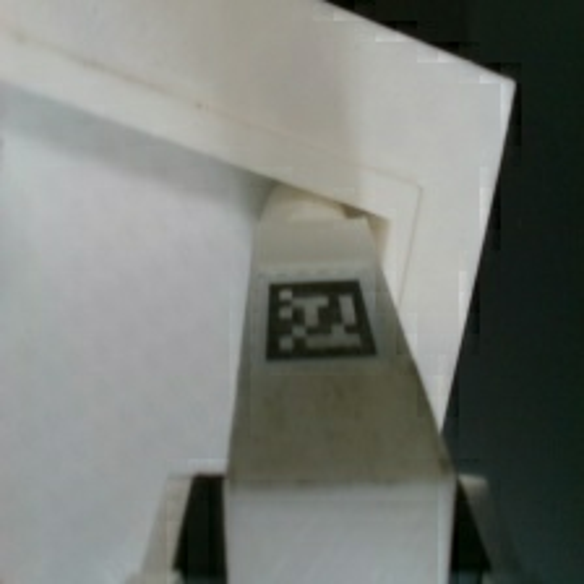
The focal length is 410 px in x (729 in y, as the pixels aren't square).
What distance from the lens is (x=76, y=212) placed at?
0.141m

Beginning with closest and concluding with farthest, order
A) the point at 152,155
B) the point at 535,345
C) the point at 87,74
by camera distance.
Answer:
the point at 87,74 → the point at 152,155 → the point at 535,345

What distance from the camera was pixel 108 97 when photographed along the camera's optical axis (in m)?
0.109

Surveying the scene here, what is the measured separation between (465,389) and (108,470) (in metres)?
0.143

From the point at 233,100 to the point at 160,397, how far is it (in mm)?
78

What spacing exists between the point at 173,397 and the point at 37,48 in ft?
0.265

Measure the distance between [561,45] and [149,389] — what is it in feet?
0.529

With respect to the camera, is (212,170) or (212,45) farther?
(212,170)

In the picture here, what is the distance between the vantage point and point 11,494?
16.3 centimetres

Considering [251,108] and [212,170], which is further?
[212,170]

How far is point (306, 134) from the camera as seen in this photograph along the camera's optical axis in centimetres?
11.4

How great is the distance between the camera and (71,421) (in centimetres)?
15.8

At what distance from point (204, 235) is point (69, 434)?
70mm

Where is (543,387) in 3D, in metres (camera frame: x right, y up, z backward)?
(0.100, -0.023, -0.167)

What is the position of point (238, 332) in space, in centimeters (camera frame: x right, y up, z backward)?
(-2.2, -1.0, -15.4)

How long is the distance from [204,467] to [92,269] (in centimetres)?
6.0

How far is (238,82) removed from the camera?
110mm

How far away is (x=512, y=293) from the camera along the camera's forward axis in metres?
0.158

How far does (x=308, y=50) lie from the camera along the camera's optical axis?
0.109 m

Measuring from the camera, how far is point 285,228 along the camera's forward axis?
0.111 m

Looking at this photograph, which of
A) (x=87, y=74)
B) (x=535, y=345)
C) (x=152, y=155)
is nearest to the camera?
(x=87, y=74)

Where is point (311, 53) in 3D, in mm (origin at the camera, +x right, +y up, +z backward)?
(4, 35, -109)

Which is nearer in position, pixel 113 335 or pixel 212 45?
pixel 212 45
